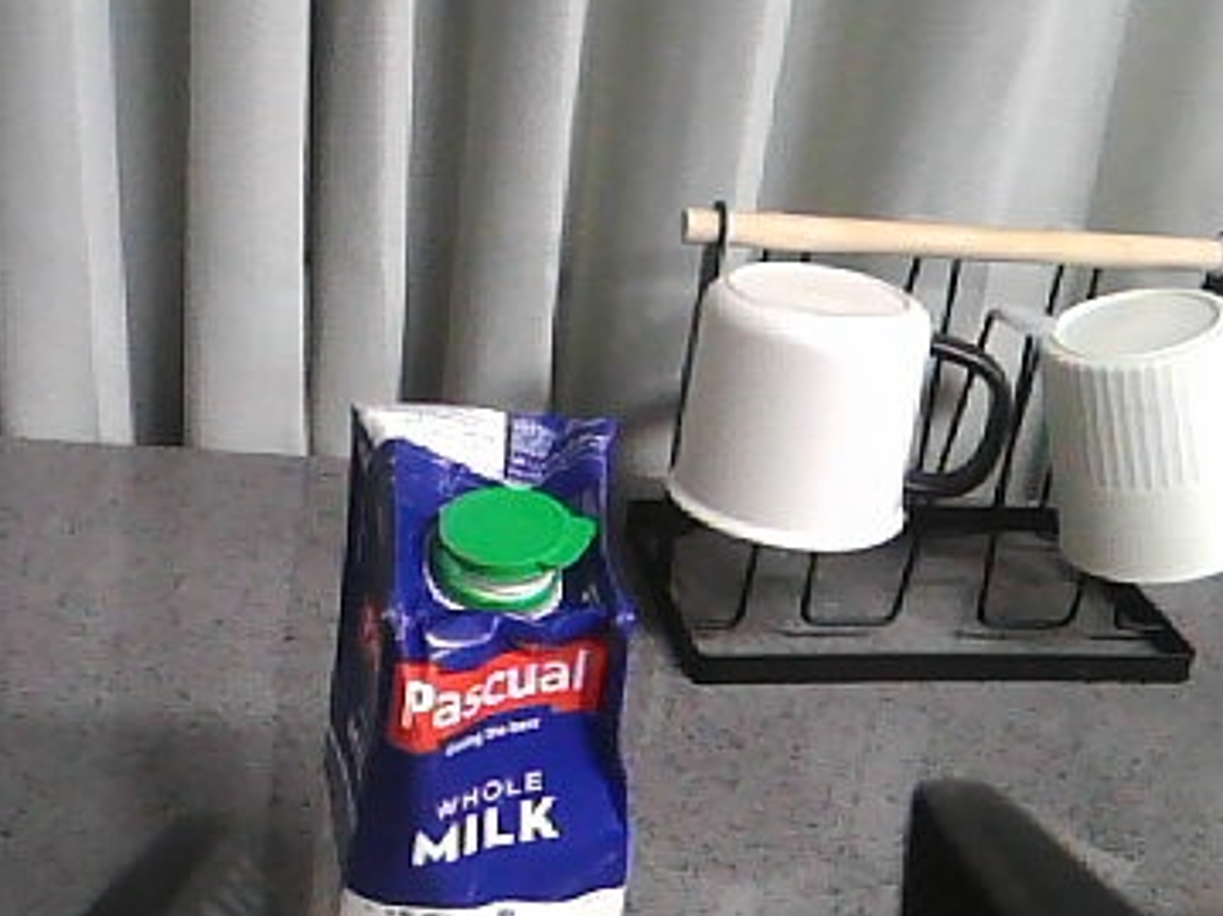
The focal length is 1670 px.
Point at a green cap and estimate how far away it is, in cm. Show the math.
Position in the image: (502, 546)
Edge pixels: (434, 548), (584, 548)
Span in pixels = 584 − 434 = 150 px
True span ≈ 3.3 cm
Distance from the camera = focal length × true span / span in pixels = 1670 × 3.3 / 150 = 36.7 cm
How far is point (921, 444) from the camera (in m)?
0.671
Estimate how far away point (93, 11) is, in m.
0.700
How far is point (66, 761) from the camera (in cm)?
58.4
